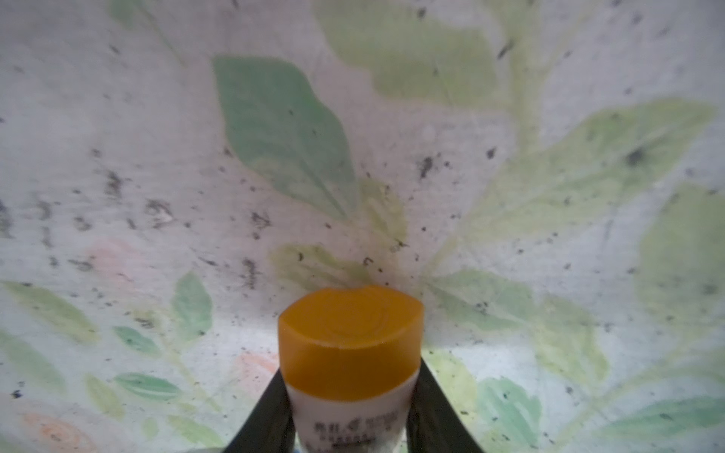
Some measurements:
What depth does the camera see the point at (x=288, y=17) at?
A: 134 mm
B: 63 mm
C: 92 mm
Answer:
B
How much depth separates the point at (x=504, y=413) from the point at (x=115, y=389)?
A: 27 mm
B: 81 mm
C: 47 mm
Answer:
A
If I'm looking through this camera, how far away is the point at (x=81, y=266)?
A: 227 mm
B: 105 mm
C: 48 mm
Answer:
B
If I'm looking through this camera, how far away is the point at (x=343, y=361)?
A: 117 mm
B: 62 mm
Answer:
B
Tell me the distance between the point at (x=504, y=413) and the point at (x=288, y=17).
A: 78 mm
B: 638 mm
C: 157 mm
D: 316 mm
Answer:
C
